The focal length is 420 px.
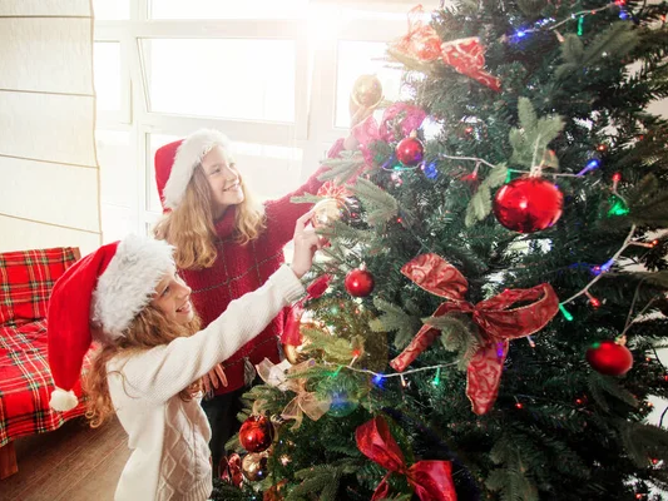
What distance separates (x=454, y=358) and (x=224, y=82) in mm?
2203

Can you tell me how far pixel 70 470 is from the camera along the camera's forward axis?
1.86 meters

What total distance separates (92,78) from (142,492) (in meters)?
2.06

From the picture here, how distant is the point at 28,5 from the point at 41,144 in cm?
73

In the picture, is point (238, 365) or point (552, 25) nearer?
point (552, 25)

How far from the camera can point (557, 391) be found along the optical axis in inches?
27.6

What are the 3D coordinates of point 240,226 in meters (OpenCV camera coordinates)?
(-0.32, -0.08, 1.43)

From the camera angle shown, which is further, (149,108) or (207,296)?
(149,108)

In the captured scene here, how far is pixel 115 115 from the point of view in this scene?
2.63 meters

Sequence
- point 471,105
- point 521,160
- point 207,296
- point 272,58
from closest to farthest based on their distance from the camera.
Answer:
point 521,160 → point 471,105 → point 207,296 → point 272,58

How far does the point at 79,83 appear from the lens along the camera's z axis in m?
2.23

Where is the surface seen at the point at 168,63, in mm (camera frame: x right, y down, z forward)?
(-991, -1121, 2495)

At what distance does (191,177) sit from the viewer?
1439 mm

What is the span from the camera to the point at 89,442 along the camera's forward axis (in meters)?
2.04

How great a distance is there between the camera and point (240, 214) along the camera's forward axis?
57.0 inches

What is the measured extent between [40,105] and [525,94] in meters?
2.67

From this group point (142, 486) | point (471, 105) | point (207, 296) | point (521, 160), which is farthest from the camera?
point (207, 296)

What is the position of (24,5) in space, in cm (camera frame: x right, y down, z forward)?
(-168, -133, 226)

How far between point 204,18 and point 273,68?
1.67ft

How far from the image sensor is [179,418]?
1.13m

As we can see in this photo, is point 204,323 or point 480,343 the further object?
point 204,323

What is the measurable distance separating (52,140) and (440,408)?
260 centimetres

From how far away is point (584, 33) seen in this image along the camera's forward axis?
633 mm
